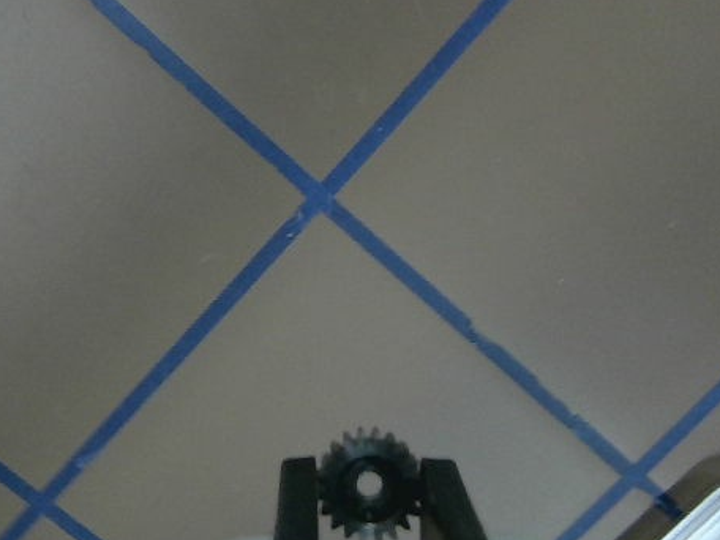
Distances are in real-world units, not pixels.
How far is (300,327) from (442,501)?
0.889 ft

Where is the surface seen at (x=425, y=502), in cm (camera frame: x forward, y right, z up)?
(14.1, 1.2, -4.4)

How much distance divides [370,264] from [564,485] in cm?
17.3

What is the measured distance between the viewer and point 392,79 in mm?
375

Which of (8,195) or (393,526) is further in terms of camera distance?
(8,195)

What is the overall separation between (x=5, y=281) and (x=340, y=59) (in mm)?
216

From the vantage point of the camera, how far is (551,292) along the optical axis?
1.335 ft

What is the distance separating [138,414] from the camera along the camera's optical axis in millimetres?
410

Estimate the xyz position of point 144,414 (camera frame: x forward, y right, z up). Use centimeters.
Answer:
(41.0, -12.1, -8.1)

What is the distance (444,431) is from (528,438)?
0.048 meters

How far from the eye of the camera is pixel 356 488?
151mm

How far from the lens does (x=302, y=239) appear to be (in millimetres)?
392

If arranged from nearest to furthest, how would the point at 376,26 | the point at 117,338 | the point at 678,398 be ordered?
the point at 376,26 < the point at 117,338 < the point at 678,398

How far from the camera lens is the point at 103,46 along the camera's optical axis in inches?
14.28

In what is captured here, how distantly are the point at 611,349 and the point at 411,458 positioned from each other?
29.2 cm

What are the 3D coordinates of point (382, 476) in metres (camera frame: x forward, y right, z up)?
(0.152, 0.005, -0.042)

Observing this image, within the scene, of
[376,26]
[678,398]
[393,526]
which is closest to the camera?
[393,526]

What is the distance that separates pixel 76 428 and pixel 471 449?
22.4cm

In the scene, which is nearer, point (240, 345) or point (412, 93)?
point (412, 93)

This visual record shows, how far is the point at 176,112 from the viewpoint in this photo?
0.372 m

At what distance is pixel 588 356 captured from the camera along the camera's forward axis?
0.417 m

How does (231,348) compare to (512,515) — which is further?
(512,515)

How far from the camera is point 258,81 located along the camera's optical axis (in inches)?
14.62
